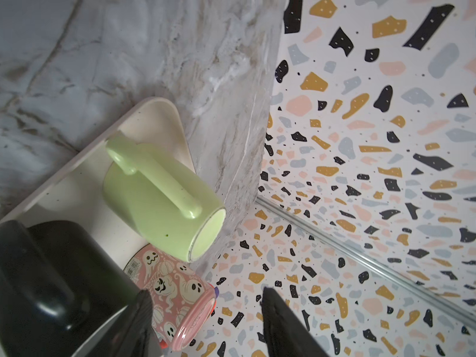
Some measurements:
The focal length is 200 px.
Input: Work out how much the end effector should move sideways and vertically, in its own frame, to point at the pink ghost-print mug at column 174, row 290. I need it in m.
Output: left: 0.043 m, then down: 0.142 m
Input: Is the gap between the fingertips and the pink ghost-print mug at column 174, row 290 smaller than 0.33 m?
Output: yes
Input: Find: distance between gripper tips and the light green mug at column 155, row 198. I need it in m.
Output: approximately 0.097 m
